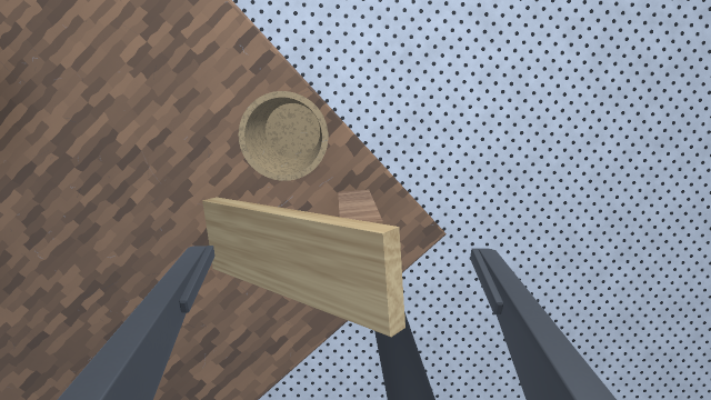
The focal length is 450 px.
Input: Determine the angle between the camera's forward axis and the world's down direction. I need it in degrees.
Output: 12°.
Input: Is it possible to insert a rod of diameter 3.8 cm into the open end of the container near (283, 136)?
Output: Yes.
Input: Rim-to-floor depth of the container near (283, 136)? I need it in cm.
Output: 8.5 cm.
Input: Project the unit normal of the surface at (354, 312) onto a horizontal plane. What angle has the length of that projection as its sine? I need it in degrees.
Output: 46°.
